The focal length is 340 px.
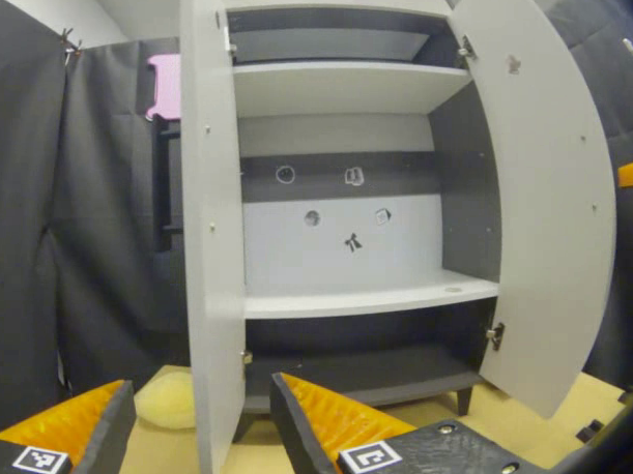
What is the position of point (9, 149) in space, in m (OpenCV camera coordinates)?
(-0.850, -0.286, 0.608)

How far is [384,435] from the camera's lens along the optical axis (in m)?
0.101

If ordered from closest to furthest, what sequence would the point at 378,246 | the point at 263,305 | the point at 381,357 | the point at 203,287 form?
the point at 203,287 → the point at 263,305 → the point at 381,357 → the point at 378,246

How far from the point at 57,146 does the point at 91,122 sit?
0.157m

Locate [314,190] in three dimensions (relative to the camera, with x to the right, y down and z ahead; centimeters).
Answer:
(-0.2, -12.3, 78.7)

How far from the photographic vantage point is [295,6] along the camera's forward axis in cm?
50.9

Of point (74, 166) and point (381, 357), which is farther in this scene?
point (74, 166)

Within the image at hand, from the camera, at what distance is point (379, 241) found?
819 mm

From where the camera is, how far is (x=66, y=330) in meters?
0.819

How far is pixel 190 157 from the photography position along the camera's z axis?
0.781 feet

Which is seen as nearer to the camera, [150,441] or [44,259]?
[150,441]

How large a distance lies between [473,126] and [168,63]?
104.3 centimetres

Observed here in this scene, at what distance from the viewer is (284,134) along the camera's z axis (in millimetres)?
769

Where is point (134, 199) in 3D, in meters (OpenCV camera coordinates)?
(-0.552, -0.131, 0.893)

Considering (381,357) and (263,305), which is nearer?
(263,305)

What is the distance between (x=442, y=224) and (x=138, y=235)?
874 mm

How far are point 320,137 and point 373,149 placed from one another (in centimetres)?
13.8

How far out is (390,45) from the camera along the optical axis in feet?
2.249

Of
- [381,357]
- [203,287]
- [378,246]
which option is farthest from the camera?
[378,246]

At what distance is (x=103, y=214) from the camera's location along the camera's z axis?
862 mm

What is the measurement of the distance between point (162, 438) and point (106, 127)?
1074 millimetres

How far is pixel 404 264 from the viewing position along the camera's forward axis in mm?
833

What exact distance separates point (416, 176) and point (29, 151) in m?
1.135
